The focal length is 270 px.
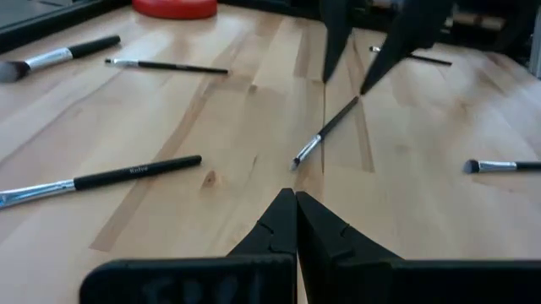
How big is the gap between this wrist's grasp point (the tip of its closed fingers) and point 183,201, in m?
0.10

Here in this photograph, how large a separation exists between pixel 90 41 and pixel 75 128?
0.542ft

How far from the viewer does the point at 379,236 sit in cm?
18.1

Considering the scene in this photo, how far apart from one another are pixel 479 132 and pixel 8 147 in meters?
0.44

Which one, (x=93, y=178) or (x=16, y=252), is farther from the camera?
(x=93, y=178)

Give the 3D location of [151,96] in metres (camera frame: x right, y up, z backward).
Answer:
(-0.121, 0.058, -0.273)

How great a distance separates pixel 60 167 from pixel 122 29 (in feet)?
0.95

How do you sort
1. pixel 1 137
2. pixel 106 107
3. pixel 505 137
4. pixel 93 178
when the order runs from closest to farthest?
1. pixel 93 178
2. pixel 1 137
3. pixel 106 107
4. pixel 505 137

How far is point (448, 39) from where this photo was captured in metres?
0.54

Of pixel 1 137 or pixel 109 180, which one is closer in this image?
pixel 109 180

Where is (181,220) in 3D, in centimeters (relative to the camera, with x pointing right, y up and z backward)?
(-5.7, -4.2, -17.1)

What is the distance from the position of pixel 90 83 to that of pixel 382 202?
0.978 feet

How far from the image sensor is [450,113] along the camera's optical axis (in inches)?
12.85

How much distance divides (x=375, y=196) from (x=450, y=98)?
0.785ft

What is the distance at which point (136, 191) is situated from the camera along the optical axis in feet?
0.60

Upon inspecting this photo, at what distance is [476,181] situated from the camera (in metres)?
0.24

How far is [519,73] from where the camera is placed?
468 millimetres

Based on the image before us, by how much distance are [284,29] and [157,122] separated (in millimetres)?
330

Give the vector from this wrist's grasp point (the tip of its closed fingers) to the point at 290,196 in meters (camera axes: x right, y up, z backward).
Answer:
(-0.004, 0.004, 0.012)

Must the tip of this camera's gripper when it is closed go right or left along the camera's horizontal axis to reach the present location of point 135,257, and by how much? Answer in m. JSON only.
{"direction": "left", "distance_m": 0.086}

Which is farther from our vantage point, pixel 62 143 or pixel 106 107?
pixel 106 107

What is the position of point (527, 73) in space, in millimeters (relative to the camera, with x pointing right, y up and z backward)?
(446, 143, -474)

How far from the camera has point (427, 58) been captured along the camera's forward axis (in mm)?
458

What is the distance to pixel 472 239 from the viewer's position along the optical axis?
7.42 inches

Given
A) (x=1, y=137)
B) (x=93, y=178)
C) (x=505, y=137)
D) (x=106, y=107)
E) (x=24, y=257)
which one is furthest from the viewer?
(x=505, y=137)

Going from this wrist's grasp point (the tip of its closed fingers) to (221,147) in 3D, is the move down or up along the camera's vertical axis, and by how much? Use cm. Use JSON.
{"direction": "up", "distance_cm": 2.5}

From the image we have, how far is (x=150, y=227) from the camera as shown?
0.541 ft
